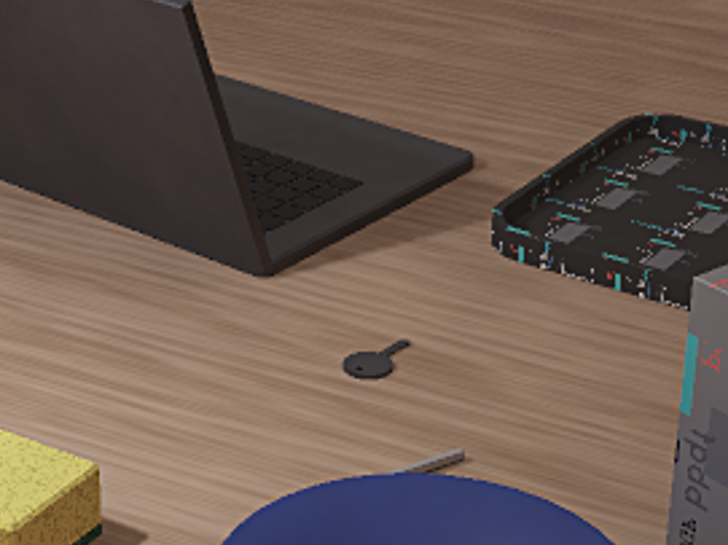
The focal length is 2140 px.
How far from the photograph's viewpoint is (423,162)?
4.625ft

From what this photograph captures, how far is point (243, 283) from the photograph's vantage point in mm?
1276

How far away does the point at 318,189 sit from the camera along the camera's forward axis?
136.7 centimetres

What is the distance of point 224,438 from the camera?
3.660ft

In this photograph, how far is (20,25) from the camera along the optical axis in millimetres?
1257

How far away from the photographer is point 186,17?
1.149 m
